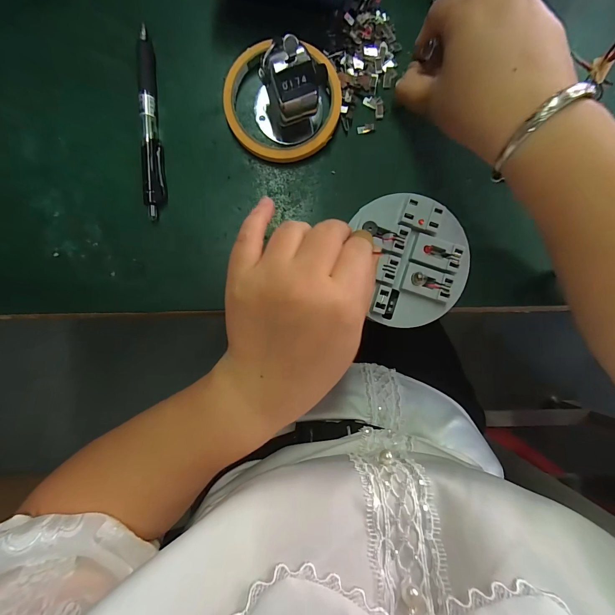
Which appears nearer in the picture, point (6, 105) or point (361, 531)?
point (361, 531)

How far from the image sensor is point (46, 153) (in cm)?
24.5

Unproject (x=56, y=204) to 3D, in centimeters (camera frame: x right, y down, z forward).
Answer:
(-19.3, -7.9, 24.4)

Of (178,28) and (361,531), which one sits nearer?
(361,531)

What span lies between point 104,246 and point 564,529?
35.2 centimetres

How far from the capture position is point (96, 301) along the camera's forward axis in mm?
251

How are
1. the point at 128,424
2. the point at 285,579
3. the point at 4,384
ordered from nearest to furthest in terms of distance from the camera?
the point at 285,579 → the point at 128,424 → the point at 4,384

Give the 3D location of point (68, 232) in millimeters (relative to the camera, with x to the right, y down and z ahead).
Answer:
(-183, -58, 244)

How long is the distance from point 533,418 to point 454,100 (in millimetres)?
932

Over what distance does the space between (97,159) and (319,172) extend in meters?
0.176

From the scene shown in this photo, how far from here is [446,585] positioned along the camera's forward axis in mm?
163

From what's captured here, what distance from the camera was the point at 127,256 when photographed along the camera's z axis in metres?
0.247

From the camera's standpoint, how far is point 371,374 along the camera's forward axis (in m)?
0.348

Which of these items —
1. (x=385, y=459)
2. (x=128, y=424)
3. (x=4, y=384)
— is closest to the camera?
(x=385, y=459)

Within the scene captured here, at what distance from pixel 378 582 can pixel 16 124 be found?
39.7 centimetres

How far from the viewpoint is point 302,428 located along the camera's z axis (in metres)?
0.303

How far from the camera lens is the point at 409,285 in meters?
0.245

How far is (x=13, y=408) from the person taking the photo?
1155 millimetres

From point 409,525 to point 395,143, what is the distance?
0.268 meters

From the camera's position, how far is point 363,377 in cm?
34.1

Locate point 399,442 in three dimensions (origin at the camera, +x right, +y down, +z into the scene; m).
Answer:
(0.074, 0.108, 0.256)

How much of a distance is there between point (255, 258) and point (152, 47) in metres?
0.206

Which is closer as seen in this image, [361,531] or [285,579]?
[285,579]
